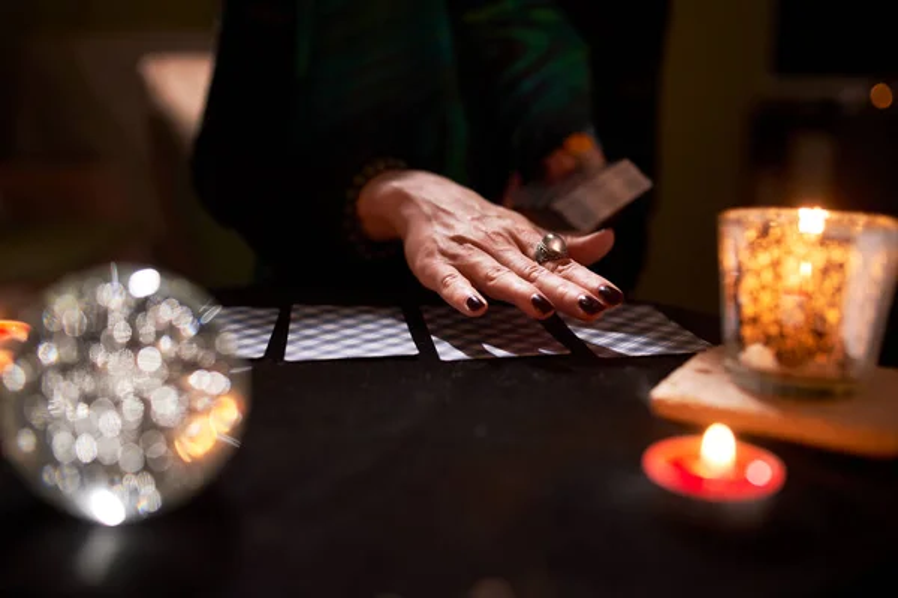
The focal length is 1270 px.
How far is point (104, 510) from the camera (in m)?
0.365
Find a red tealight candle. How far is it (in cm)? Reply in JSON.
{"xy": [714, 467], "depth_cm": 38.4}
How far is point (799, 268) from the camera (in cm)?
43.5
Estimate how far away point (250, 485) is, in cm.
38.0
